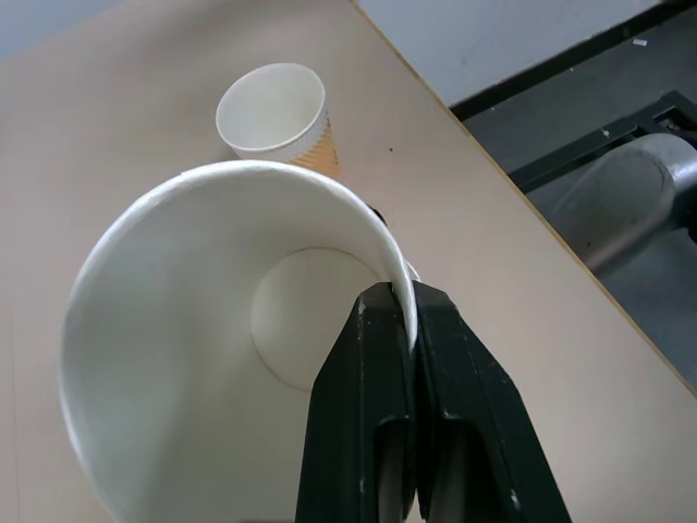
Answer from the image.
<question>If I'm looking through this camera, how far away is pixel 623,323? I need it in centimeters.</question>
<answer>~25.5 cm</answer>
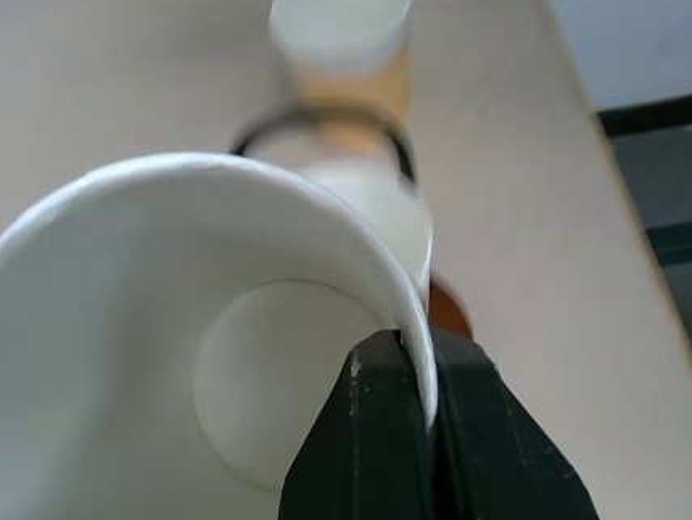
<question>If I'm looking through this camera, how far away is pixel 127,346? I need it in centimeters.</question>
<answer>~11.8 cm</answer>
